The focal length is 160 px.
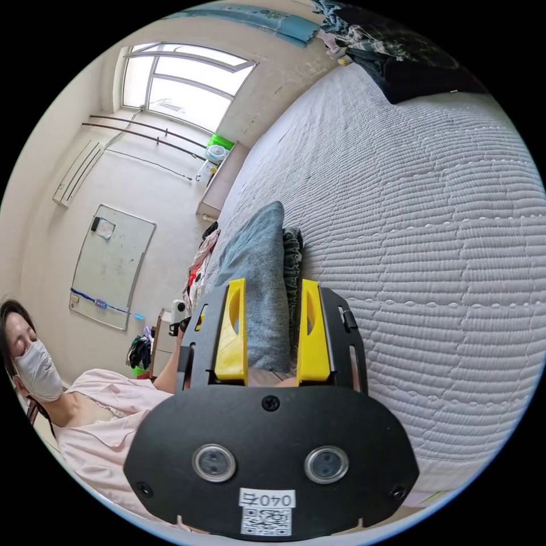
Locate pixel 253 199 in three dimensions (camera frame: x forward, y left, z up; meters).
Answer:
(0.561, 0.077, 0.299)

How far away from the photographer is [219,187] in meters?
1.448

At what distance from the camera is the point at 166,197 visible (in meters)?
1.400

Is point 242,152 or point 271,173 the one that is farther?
point 242,152

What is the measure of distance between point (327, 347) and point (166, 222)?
6.226 feet

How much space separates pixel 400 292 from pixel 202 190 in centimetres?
205.7

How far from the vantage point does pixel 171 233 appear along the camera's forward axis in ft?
4.777

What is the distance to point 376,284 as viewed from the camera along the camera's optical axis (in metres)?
0.119

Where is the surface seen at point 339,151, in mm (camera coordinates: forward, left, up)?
(219, -116, 228)

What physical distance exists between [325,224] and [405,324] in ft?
0.493

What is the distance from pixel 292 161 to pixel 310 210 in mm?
280

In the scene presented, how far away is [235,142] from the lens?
153.3 centimetres

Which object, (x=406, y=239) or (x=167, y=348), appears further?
(x=167, y=348)

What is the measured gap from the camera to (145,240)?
1306mm

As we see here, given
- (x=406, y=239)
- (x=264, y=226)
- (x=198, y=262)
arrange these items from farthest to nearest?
(x=198, y=262)
(x=264, y=226)
(x=406, y=239)

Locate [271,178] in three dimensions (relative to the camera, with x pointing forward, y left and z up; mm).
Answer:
(476, 9, 332)

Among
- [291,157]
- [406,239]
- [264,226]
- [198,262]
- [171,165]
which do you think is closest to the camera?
[406,239]

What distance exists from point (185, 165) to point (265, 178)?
5.482 ft

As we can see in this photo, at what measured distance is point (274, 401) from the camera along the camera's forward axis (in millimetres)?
46

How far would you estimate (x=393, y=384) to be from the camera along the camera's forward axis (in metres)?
0.080

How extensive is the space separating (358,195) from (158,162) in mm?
2238

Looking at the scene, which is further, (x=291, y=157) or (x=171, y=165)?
(x=171, y=165)

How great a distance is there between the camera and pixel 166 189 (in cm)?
138.8
